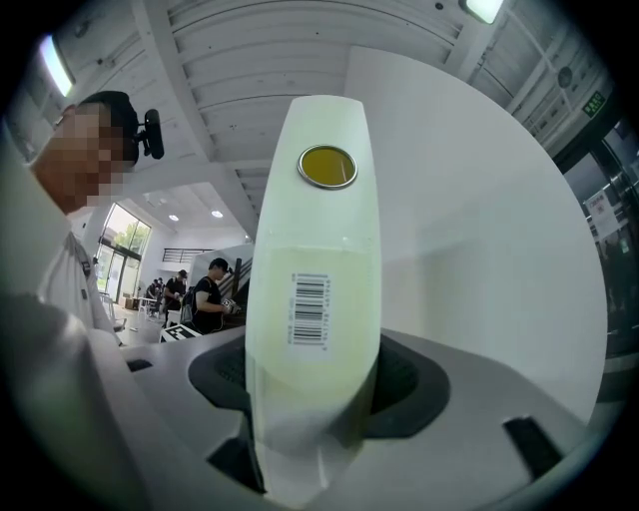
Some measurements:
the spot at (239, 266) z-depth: 509 centimetres
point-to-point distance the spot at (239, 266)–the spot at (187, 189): 399 centimetres
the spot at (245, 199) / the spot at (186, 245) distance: 739 centimetres
